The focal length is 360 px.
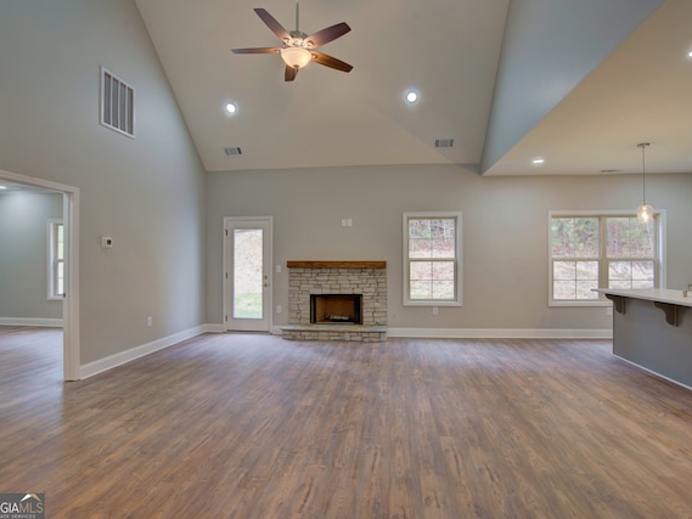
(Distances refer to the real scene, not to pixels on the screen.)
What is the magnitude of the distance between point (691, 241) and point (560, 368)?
3763 mm

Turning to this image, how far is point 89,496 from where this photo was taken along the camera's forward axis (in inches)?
78.4

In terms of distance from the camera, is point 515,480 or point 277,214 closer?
point 515,480

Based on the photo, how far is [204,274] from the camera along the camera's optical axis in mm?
6586

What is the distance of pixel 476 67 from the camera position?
4.95 meters

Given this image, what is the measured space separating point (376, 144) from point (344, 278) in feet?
7.62

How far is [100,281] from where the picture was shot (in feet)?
14.1

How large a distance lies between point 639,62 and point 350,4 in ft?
11.3

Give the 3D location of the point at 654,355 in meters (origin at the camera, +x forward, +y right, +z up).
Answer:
(4.03, 3.54, -1.10)

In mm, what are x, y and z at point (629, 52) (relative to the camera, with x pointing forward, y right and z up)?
(2334, 1880, 1370)

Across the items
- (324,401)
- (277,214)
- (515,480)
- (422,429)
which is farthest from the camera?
(277,214)

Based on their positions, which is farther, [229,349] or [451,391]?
[229,349]

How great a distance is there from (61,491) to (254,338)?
4023 millimetres

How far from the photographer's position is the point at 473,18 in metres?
4.56

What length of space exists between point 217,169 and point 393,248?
138 inches

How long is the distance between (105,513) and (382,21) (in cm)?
550

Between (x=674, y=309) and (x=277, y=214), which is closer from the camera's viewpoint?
(x=674, y=309)

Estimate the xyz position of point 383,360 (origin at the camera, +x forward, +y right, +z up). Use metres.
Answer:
(4.71, 0.50, -1.32)

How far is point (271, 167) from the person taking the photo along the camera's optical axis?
6.47m

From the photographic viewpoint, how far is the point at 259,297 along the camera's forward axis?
255 inches

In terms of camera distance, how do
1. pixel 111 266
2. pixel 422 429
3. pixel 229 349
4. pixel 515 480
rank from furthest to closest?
pixel 229 349, pixel 111 266, pixel 422 429, pixel 515 480

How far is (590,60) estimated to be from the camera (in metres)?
2.60

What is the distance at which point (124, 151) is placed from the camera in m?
4.63
